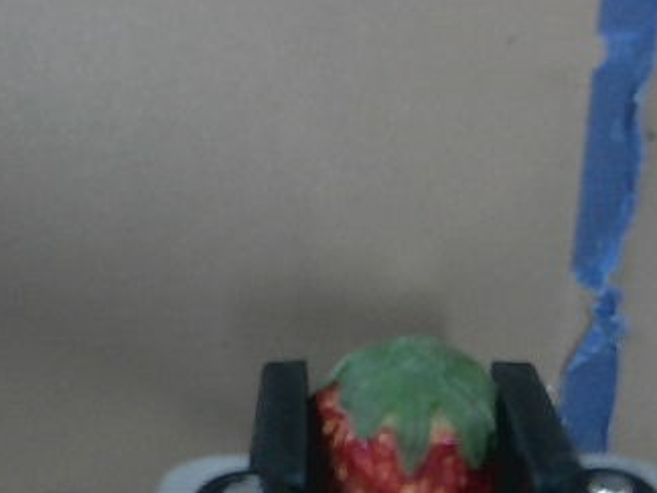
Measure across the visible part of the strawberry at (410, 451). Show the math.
Physical size ≈ 2.4 cm
Opposite edges: (319, 451), (489, 451)
Size in pixels = 489 − 319 = 170 px
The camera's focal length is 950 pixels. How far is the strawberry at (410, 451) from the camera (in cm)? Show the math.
Depth = focal length × physical size / size in pixels = 950 × 2.4 / 170 = 13.4 cm
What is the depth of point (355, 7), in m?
0.147
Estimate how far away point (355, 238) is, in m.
0.156
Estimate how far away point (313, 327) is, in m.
0.160
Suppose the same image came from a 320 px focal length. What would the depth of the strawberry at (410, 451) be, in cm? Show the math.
Depth = focal length × physical size / size in pixels = 320 × 2.4 / 170 = 4.5 cm
